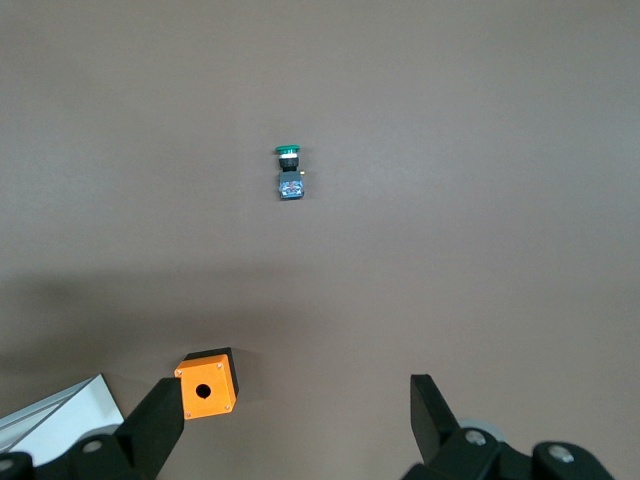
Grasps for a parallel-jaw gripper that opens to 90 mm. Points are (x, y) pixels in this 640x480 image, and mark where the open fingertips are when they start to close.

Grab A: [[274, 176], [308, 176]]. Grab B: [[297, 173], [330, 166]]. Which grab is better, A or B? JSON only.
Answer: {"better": "A", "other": "finger_hits_object"}

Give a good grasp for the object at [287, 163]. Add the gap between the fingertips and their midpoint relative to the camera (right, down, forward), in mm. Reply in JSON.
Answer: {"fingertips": [[274, 175], [307, 172]], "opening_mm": 52, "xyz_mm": [-48, -104, 596]}

